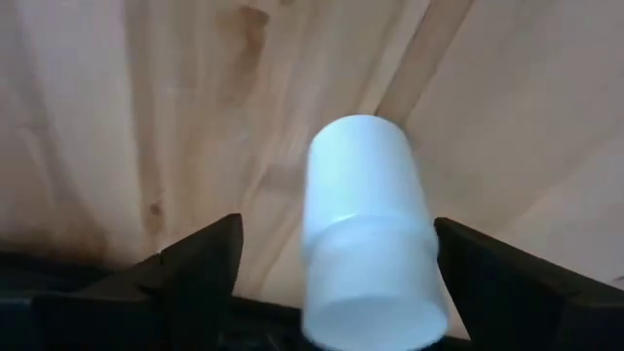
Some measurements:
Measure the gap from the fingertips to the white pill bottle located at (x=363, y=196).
0.026 metres
